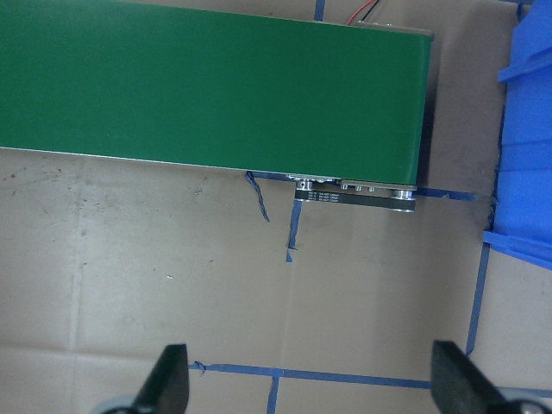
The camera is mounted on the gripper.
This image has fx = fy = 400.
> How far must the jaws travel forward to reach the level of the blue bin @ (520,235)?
10.6 in
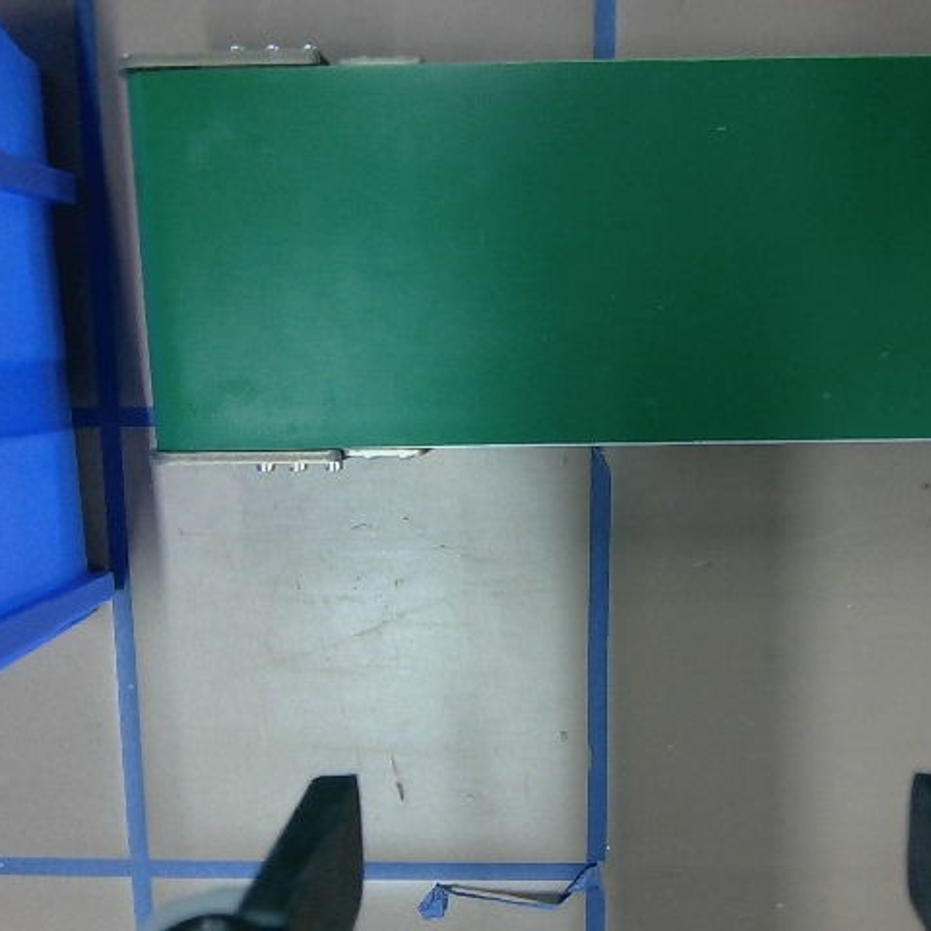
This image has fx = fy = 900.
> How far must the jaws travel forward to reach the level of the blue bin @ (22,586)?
8.9 in
